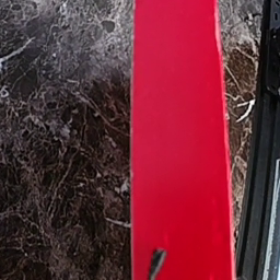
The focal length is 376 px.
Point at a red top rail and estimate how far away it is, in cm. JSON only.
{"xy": [176, 106], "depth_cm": 8.2}
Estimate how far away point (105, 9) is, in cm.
41.4
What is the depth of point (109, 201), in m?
0.350
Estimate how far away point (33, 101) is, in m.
0.330
